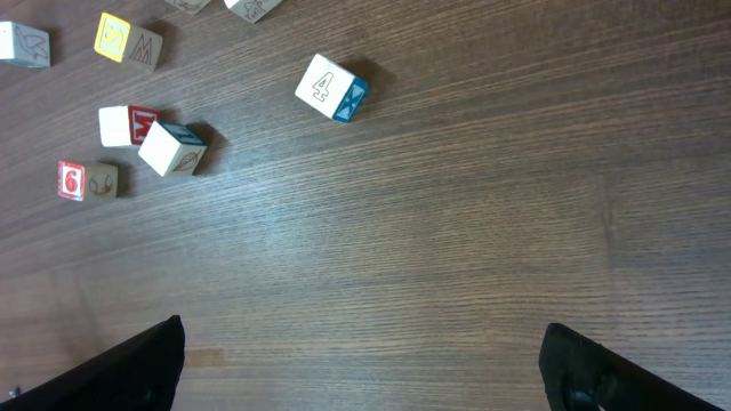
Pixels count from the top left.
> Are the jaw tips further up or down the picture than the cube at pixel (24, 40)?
down
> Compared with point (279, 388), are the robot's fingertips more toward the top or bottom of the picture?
top
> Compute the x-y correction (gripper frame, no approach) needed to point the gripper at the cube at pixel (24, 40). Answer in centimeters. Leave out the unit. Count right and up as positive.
[-29.2, 6.8]
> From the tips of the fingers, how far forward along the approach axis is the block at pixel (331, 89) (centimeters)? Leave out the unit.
16.5
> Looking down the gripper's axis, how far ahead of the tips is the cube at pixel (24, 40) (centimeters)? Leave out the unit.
27.2
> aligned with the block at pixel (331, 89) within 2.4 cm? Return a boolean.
false
